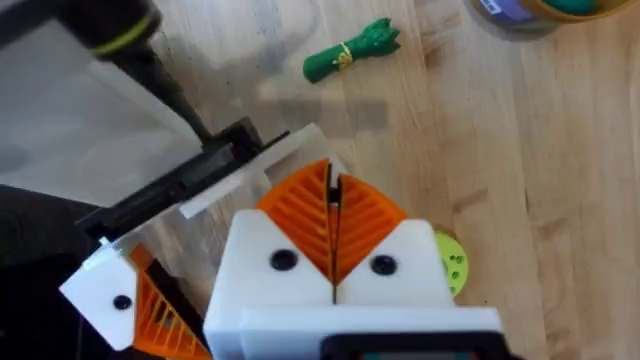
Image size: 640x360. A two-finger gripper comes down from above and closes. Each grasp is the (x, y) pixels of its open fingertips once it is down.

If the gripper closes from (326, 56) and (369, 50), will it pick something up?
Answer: No

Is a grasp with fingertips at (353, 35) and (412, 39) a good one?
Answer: No

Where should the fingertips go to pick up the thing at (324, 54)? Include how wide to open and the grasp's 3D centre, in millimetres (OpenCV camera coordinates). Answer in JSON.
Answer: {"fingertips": [[338, 33], [357, 73]], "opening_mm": 43, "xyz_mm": [24, -122, 368]}

